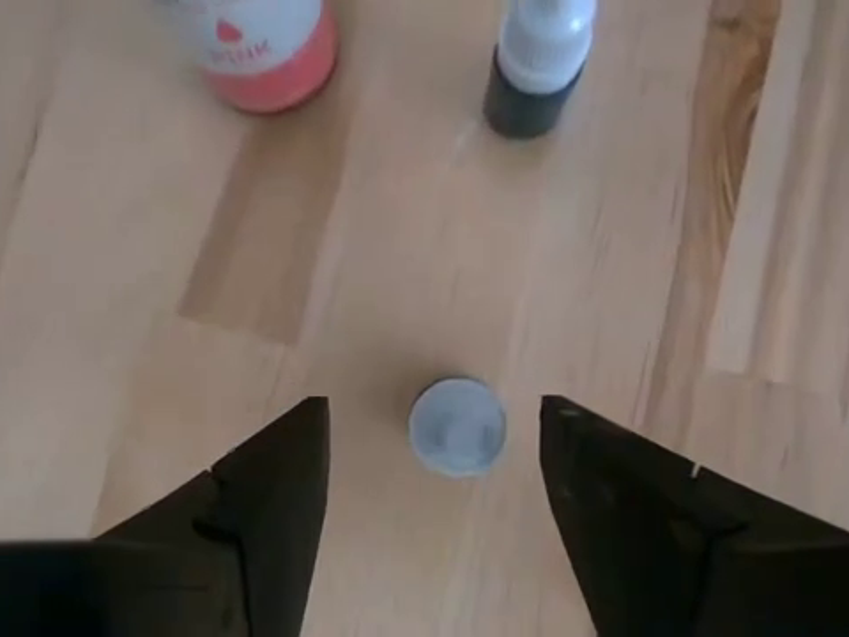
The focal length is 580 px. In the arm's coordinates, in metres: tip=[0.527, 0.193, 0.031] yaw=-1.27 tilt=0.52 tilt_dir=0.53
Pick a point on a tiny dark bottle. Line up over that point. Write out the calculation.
Tiny dark bottle: at (547, 25)
Where the gripper would land: (441, 416)
Gap right in the picture ≈ 0.020 m
Gap up in the picture ≈ 0.067 m
Picture right, in the arm's axes = (cos(yaw), sin(yaw)) = (cos(-1.27), sin(-1.27)) = (0.296, -0.955)
Picture up, in the arm's axes = (-sin(yaw), cos(yaw)) = (0.955, 0.296)
Move = gap right * picture right + gap up * picture up = 0.020 * (0.296, -0.955) + 0.067 * (0.955, 0.296) = (0.070, 0.001) m
Target = tip + move = (0.527, 0.193) + (0.070, 0.001) = (0.597, 0.194) m
Distance to move = sqrt(0.070^2 + 0.001^2) = 0.070 m
Lined up before moving (within 0.02 m)? 0.070 >= 0.02, so no
